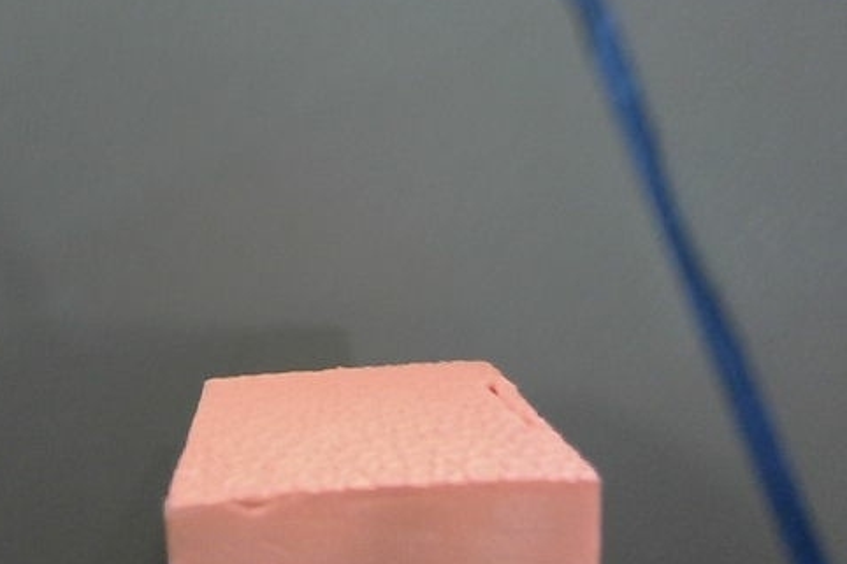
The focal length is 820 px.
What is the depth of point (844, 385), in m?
0.221
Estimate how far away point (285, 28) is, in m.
0.211
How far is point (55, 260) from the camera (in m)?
0.200
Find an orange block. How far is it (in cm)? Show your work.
Position in the image: (383, 477)
Edge pixels: (174, 471), (596, 471)
Size in the image = 596 − 174 = 422 px
Physical size ≈ 6.0 cm
Depth = focal length × physical size / size in the image = 820 × 6.0 / 422 = 11.7 cm
